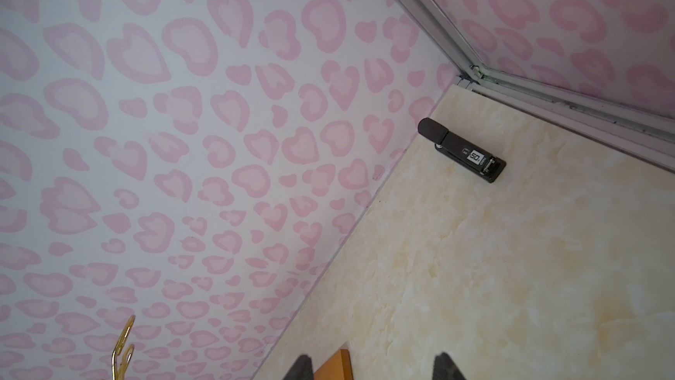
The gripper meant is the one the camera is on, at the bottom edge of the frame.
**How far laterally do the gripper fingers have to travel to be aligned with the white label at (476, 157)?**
It's 15.0 centimetres to the right.

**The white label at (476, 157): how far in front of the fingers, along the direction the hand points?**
Approx. 29.1 centimetres.

